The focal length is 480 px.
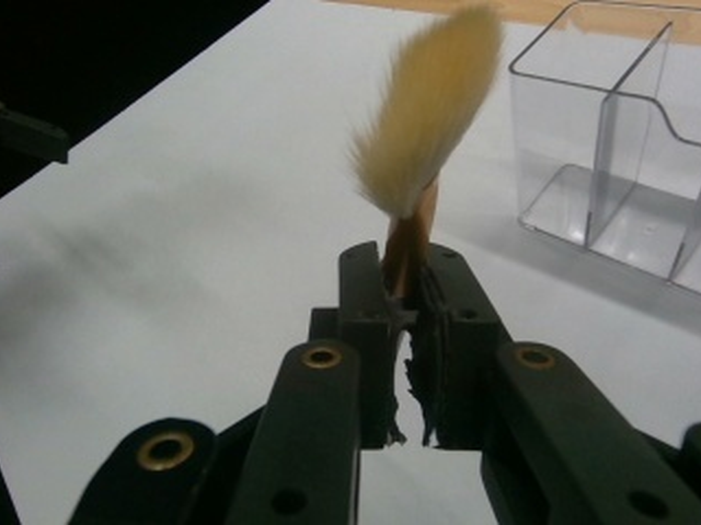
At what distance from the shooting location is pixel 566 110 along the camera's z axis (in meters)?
0.20

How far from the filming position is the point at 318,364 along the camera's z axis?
0.07 metres

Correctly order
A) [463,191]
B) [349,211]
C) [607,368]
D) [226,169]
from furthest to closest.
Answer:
[226,169] > [349,211] > [463,191] > [607,368]

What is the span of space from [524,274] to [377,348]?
20.0 centimetres

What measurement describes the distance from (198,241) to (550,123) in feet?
0.84

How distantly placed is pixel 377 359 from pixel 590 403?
0.106ft

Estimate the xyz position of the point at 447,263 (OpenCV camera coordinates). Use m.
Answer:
(0.020, 0.000, 0.100)

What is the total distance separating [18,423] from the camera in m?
0.30

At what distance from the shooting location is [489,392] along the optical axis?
0.247ft

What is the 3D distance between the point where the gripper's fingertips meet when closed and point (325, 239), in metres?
0.21

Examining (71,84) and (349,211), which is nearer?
(349,211)

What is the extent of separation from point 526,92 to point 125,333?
0.28 meters

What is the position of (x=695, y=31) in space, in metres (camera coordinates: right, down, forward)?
(0.145, -0.097, 0.198)

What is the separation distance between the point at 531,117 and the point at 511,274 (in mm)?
87

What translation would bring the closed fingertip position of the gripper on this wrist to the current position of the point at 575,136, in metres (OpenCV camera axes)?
(0.087, -0.061, 0.091)

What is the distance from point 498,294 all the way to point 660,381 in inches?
3.25

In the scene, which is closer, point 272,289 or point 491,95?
point 272,289

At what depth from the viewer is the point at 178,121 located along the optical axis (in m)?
0.48

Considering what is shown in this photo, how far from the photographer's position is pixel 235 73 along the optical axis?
0.51 meters

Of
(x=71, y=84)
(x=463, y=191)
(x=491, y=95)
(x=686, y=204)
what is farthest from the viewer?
(x=71, y=84)

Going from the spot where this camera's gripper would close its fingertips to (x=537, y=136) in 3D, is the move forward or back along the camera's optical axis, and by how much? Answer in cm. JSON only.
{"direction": "forward", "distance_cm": 10.7}

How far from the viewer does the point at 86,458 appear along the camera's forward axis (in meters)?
0.27

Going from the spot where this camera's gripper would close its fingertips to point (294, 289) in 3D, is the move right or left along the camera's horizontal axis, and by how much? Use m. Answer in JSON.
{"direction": "left", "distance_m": 0.044}

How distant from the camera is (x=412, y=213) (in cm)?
9.0

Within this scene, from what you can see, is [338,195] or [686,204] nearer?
[686,204]

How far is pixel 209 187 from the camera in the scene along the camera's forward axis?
15.62 inches

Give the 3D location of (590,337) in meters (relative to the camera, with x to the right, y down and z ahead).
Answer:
(0.115, 0.036, 0.227)
